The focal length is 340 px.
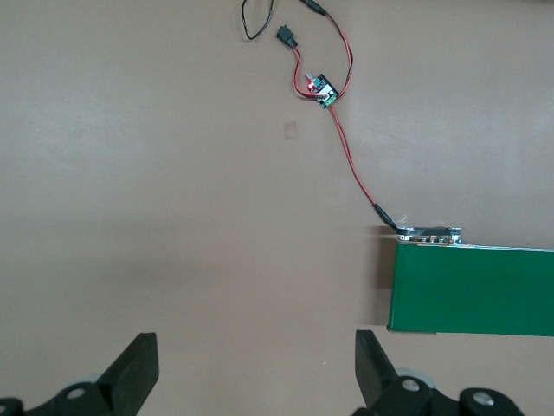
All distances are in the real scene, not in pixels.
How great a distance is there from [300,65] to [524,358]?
70.1 centimetres

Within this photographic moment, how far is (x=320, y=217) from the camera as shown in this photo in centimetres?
60.5

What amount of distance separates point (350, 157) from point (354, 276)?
0.718 feet

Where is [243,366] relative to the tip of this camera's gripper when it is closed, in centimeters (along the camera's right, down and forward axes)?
(-5.8, 23.1, 47.0)

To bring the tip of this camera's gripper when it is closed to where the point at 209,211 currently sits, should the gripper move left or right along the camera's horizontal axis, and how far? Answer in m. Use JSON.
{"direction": "left", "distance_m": 0.114}

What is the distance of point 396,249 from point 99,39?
24.73 inches

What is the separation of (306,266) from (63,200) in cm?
44.7

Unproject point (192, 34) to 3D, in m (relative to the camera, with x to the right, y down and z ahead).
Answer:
(-0.146, -0.298, 0.559)

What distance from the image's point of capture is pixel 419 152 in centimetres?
59.7

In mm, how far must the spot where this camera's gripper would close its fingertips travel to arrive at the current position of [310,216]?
448

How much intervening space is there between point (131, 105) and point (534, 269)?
2.414ft

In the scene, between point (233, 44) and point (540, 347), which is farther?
point (540, 347)

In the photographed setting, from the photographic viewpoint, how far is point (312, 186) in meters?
0.60

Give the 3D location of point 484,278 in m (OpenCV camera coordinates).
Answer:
(0.342, 0.112, 0.556)

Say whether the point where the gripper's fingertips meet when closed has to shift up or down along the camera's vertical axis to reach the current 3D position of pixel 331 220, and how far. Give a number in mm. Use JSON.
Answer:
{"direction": "up", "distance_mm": 46}

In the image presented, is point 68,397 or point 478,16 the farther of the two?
point 478,16

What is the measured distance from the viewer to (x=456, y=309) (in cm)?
56.0

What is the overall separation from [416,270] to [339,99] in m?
0.32

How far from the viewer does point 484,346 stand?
2.121ft

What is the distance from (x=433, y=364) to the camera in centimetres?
64.8

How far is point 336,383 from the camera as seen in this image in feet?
2.12

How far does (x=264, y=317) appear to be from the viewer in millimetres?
624

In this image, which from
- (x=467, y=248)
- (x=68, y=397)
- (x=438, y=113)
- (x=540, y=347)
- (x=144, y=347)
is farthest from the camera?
(x=540, y=347)

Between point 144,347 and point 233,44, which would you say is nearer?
point 144,347

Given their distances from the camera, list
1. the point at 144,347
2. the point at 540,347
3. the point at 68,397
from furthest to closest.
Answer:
the point at 540,347 > the point at 144,347 > the point at 68,397

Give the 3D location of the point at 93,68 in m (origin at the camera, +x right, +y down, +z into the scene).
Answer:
(-0.315, -0.242, 0.560)

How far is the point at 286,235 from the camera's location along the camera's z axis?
60.7cm
